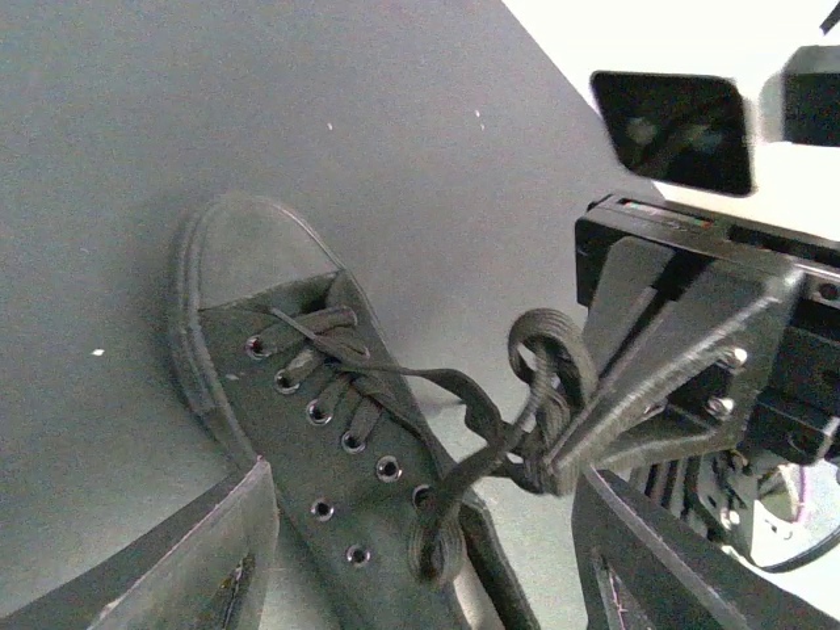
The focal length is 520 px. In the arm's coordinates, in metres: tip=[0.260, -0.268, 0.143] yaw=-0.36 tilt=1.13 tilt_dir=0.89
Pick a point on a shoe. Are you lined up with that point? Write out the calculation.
Shoe: at (281, 355)
Spot straight below the gripper: (224, 573)
Offset right in the picture ≈ -0.005 m, after correcting for the viewing angle (in raw pixels, the point is right of the landing spot)
Offset up in the picture ≈ 0.071 m
Picture right, in the arm's axes = (cos(yaw), sin(yaw)) = (cos(-0.36), sin(-0.36)) = (0.936, -0.352)
Picture up, in the arm's axes = (-sin(yaw), cos(yaw)) = (0.352, 0.936)
Move = offset right × picture right + offset up × picture up = -0.005 × (0.936, -0.352) + 0.071 × (0.352, 0.936) = (0.020, 0.068) m
New position = tip + move = (0.260, -0.268) + (0.020, 0.068) = (0.280, -0.200) m
Distance to move = √(0.020² + 0.068²) = 0.071 m
Lined up (within 0.02 m)? 0.071 ≥ 0.02, so no
